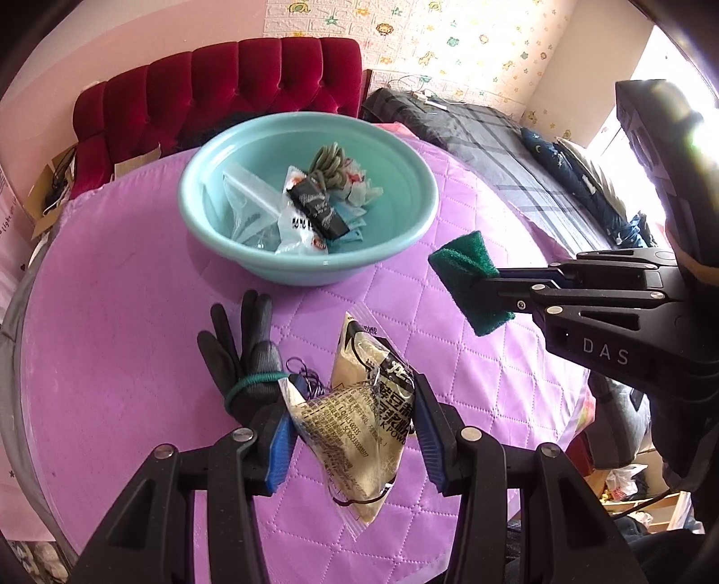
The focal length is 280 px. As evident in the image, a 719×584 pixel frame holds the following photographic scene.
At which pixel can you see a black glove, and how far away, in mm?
(245, 354), 216 mm

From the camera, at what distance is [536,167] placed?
44.69 inches

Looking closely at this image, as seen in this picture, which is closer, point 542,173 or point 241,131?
point 241,131

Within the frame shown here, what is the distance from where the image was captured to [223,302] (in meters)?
0.264

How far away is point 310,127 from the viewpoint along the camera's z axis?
312 millimetres

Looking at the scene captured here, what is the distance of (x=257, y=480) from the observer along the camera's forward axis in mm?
62

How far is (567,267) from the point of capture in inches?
4.92

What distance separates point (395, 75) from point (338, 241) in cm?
136.8

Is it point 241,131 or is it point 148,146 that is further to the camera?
point 148,146

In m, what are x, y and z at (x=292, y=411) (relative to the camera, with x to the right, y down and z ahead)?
(-0.022, 0.035, 0.091)

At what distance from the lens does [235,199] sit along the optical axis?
245mm

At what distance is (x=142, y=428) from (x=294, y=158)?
37.4cm

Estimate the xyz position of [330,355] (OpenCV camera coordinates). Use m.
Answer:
(-0.023, 0.043, 0.263)

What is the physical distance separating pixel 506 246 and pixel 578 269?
0.279 meters

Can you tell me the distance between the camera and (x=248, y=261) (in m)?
0.185

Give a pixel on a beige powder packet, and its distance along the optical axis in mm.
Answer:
[359,418], 96 mm

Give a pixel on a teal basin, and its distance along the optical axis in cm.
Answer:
[404, 237], 21.5 cm

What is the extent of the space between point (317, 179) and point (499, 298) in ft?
0.862

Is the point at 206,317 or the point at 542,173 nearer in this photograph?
the point at 206,317

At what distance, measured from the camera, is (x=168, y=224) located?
291mm
